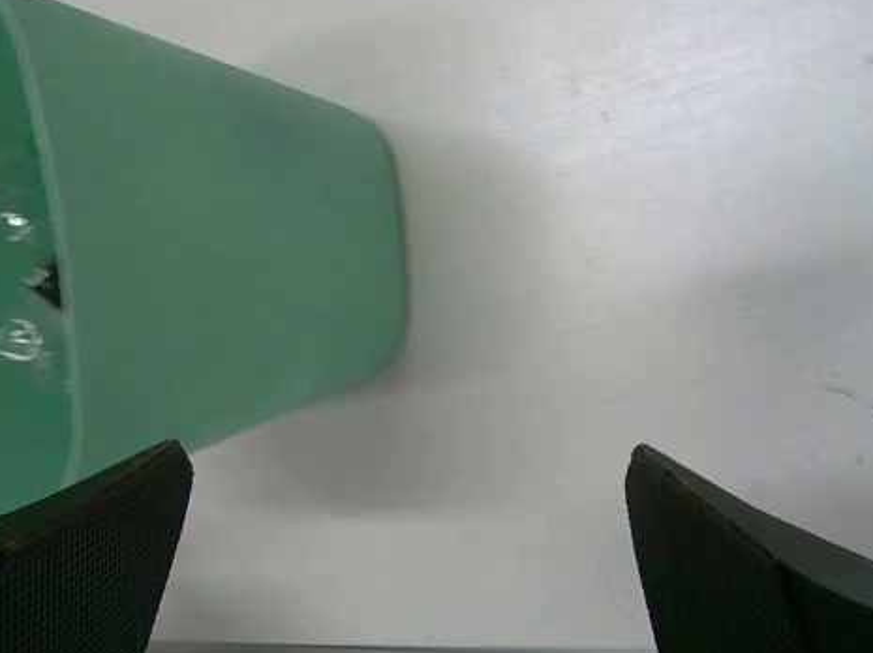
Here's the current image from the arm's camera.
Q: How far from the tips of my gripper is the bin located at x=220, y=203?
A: Around 20.1cm.
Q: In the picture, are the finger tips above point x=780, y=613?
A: Yes.
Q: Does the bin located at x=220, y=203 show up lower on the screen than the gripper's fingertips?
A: No.
